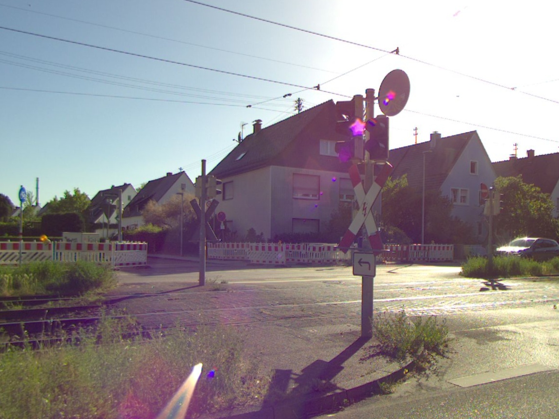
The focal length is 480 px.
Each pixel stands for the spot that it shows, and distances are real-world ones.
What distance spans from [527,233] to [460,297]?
33168mm

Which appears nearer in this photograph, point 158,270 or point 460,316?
point 460,316

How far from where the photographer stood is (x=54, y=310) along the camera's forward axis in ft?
27.5

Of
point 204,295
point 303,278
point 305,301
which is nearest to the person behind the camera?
point 305,301

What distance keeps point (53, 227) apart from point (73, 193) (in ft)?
166

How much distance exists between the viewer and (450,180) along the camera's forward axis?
4256cm

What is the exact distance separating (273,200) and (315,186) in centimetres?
380

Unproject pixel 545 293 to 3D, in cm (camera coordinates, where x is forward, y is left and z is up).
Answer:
(1136, -648, -196)

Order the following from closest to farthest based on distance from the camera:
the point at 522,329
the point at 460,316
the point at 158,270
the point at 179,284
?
the point at 522,329 < the point at 460,316 < the point at 179,284 < the point at 158,270

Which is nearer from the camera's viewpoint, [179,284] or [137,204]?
[179,284]

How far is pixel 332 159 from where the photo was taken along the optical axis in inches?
1434

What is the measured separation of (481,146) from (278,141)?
21.3 metres

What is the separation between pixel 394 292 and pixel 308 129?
25359mm

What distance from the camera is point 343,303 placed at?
30.1 ft

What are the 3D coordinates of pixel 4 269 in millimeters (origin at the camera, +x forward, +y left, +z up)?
(11444, 6473, -1373)

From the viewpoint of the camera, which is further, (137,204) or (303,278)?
(137,204)

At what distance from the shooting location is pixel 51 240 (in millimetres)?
18504

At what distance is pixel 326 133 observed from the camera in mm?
36165

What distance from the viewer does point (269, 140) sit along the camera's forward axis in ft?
124

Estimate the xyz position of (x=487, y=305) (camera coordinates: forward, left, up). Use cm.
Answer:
(942, -420, -186)

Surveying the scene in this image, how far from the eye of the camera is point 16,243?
60.2ft

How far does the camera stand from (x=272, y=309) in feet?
27.4

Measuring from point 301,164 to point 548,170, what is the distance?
105 ft
